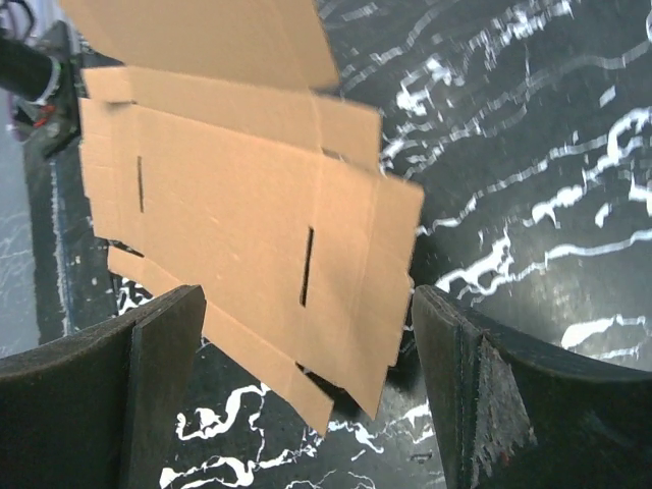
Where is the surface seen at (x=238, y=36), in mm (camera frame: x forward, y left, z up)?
(186, 41, 99)

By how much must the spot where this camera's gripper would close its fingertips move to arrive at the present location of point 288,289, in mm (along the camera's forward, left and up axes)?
(93, 15, -8)

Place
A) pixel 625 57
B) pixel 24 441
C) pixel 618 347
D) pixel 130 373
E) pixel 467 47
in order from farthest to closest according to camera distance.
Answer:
pixel 467 47 → pixel 625 57 → pixel 618 347 → pixel 130 373 → pixel 24 441

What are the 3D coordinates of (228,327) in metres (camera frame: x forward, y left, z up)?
(0.293, 0.072, -0.058)

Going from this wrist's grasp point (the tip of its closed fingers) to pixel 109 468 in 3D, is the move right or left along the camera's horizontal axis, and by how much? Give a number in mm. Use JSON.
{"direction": "left", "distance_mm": 38}

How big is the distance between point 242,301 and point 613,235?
8.81 inches

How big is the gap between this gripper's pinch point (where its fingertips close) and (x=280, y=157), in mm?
100

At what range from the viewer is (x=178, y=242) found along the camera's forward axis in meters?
0.315

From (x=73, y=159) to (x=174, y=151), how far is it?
0.257 metres

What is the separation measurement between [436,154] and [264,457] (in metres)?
0.239

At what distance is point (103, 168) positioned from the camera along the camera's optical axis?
0.355m

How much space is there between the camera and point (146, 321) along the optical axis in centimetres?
10.5

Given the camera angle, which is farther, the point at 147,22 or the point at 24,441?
the point at 147,22

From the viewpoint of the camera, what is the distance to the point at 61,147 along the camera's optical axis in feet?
1.571

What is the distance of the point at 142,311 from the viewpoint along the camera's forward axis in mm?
115

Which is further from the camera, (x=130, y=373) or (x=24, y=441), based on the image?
(x=130, y=373)

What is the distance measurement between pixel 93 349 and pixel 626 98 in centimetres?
27.6

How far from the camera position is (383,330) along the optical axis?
0.195m

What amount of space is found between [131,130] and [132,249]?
0.109m

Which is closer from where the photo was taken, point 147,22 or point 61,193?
point 147,22

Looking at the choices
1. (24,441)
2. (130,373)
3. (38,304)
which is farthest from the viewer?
(38,304)

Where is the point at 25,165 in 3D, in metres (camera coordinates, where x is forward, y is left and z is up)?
(0.512, 0.389, 0.107)

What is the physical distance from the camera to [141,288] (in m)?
0.368

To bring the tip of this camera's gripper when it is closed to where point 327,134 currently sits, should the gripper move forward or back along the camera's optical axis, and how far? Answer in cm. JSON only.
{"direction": "forward", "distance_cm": 4.1}

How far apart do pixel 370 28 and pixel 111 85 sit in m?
0.205

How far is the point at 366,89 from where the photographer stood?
298 mm

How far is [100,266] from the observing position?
40.5 cm
